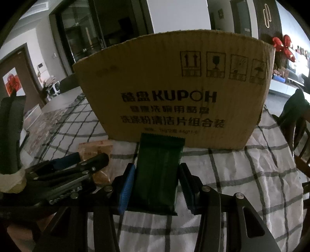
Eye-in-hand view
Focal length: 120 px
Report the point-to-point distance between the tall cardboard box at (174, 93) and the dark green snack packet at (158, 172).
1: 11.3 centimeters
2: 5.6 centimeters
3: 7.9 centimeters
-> 3: 7.9 centimeters
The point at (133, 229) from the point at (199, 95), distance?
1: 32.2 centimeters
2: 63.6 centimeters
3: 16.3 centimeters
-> 3: 16.3 centimeters
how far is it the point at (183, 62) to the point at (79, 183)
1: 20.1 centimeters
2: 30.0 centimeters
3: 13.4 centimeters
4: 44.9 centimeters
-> 3: 13.4 centimeters
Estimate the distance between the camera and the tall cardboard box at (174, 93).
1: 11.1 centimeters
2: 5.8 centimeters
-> 1: 11.1 centimeters
